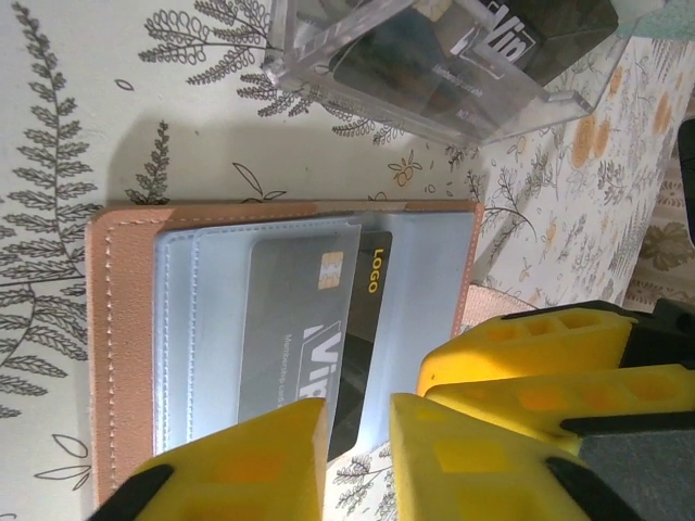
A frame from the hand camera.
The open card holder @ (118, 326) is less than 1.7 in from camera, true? no
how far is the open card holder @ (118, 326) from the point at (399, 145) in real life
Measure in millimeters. I get 103 mm.
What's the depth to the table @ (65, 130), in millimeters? I'd estimate 78 mm.
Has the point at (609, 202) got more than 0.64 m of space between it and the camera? no
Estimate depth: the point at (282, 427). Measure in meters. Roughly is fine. The camera is 0.08 m from the point at (282, 427).
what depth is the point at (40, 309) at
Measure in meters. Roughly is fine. Roughly 0.08 m.
